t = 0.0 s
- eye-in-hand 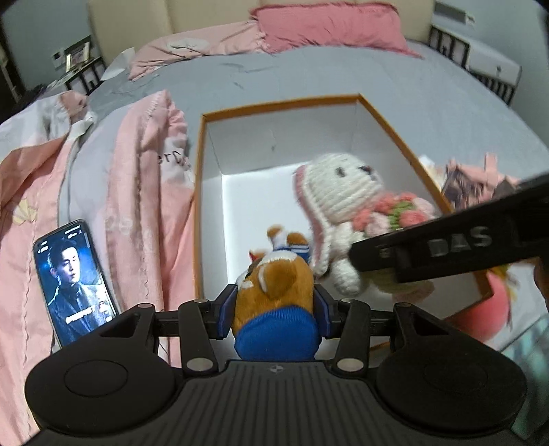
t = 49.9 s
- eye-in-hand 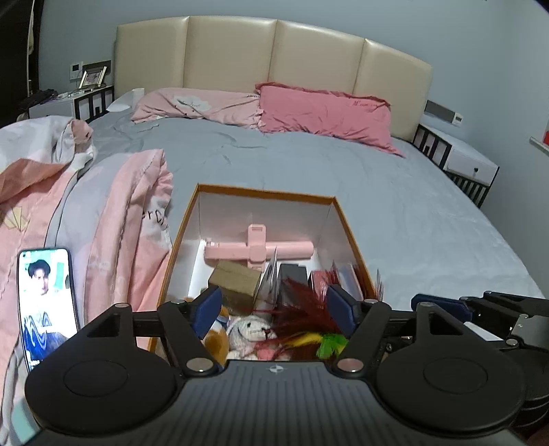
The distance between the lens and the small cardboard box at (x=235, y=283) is 306 mm.
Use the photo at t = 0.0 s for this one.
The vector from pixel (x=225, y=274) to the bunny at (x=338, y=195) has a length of 180 mm.
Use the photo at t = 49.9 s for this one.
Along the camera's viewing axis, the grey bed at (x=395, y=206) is 669 mm out.
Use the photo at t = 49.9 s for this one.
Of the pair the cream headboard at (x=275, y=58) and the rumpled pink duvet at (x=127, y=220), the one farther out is the cream headboard.
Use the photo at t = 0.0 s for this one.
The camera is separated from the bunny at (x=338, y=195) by 161 mm.
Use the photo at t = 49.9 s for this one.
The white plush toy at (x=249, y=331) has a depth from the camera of 269 mm.
